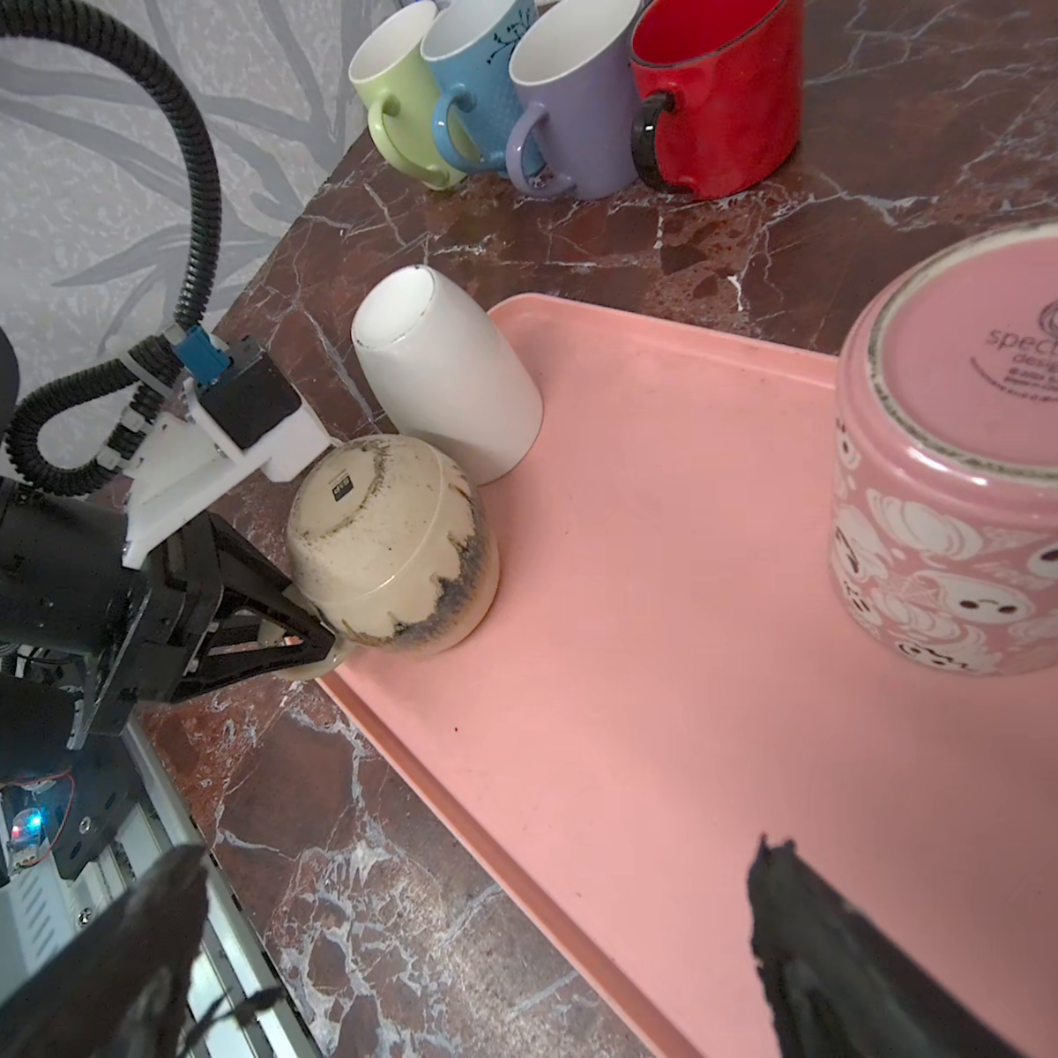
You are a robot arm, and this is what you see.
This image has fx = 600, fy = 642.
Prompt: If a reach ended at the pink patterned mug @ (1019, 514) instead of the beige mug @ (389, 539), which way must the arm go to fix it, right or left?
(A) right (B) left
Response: B

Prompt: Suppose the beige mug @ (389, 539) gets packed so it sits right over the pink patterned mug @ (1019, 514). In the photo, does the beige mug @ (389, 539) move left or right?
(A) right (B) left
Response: A

